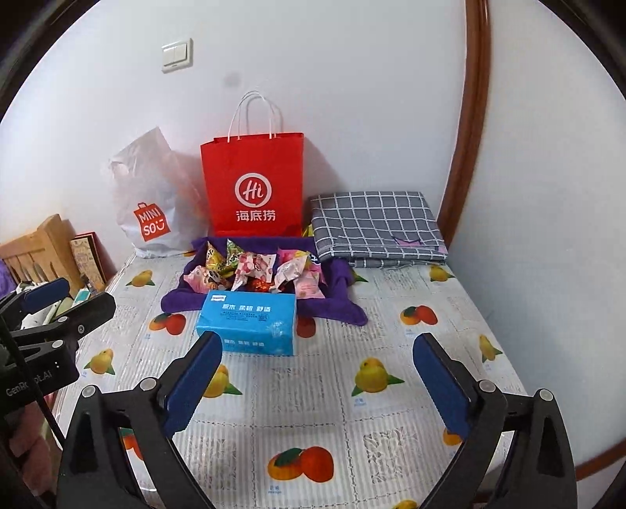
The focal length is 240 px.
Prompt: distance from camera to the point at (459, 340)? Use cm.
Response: 38.2 cm

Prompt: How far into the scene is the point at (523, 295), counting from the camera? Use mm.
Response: 424 mm

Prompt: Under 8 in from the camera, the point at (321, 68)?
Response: No

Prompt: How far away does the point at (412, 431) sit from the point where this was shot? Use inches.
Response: 10.3 in

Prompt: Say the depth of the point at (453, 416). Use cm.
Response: 6.6 cm

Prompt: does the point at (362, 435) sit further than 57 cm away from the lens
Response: No

